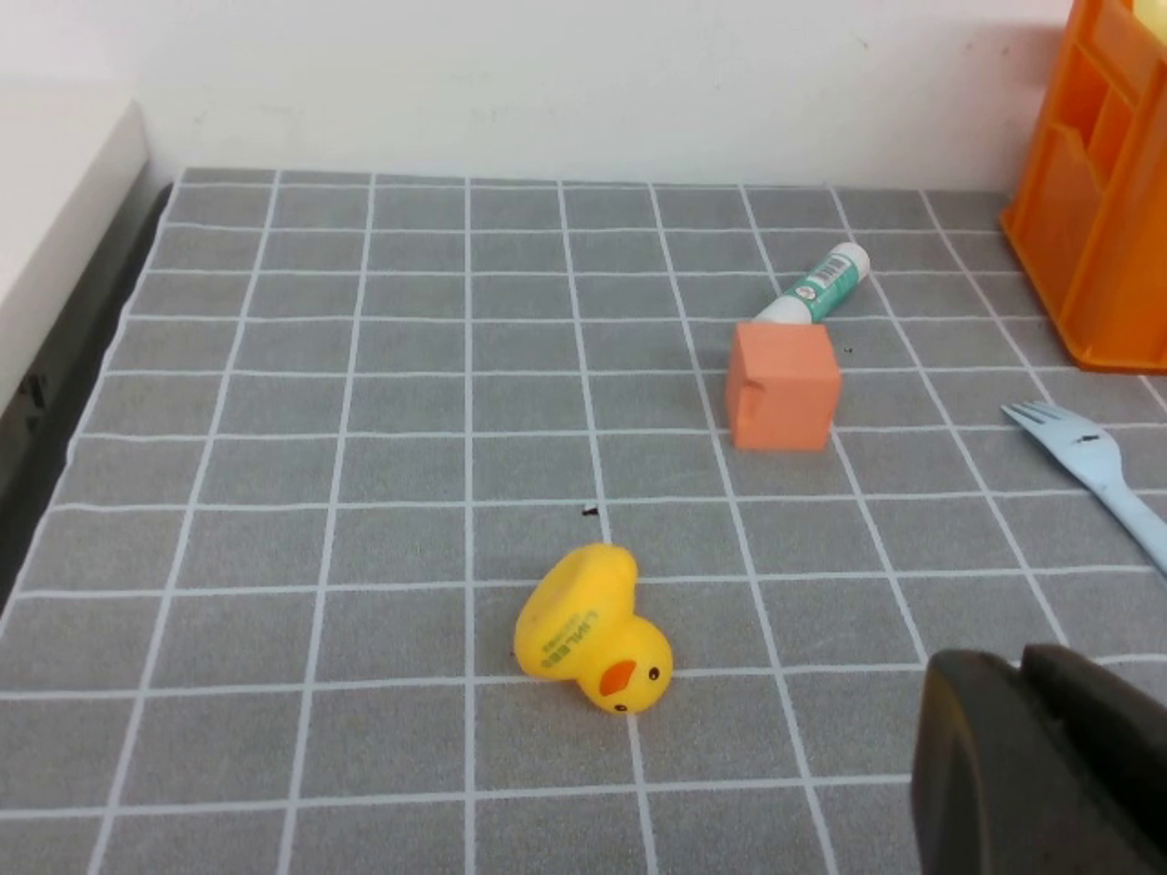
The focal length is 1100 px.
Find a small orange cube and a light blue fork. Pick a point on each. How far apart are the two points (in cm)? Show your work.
Small orange cube: pixel (784, 381), depth ≈ 42.1 cm
Light blue fork: pixel (1076, 442), depth ≈ 44.5 cm
Offset in the image plane ≈ 12.3 cm
Depth offset = 44.5 - 42.1 = 2.4 cm
Total distance = sqrt(offset in the image plane^2 + depth offset^2) = sqrt(12.3^2 + 2.4^2) = 12.5 cm
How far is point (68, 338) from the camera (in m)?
0.49
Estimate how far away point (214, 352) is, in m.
0.47
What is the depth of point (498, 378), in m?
0.47
